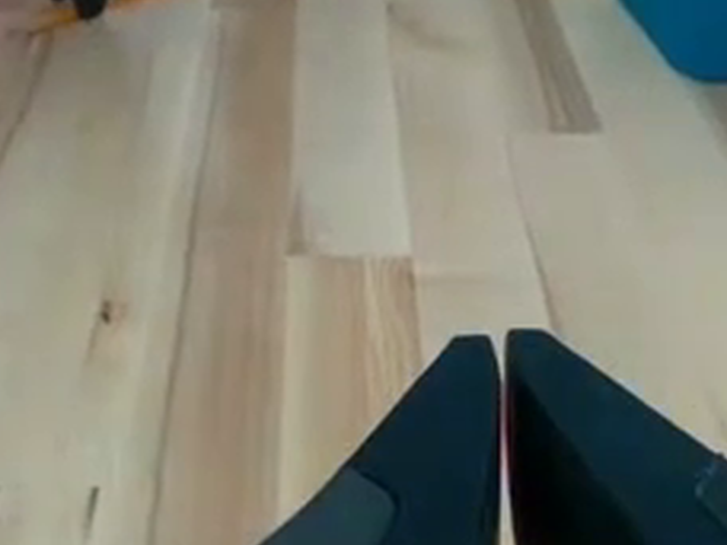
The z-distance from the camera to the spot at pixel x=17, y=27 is 0.489 meters.
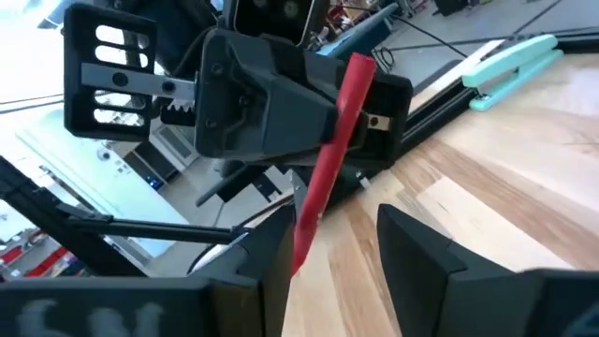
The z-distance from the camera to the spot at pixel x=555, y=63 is 0.393 meters.
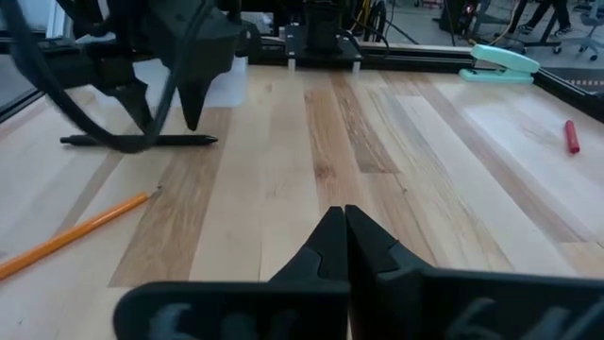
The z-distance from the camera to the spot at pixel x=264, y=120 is 0.361 meters.
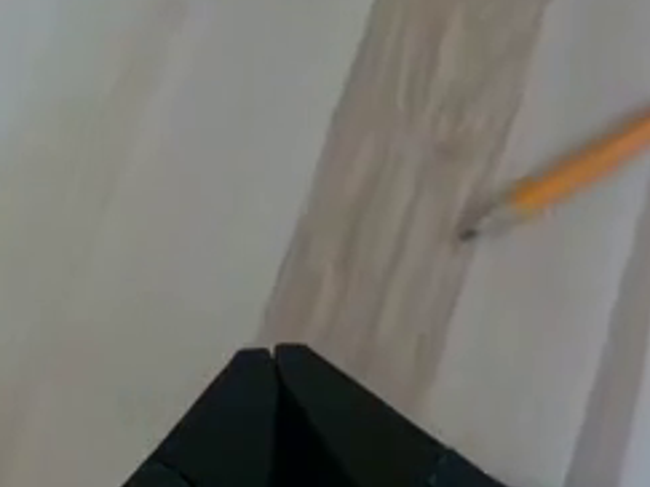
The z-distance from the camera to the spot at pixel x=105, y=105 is 0.193 meters.
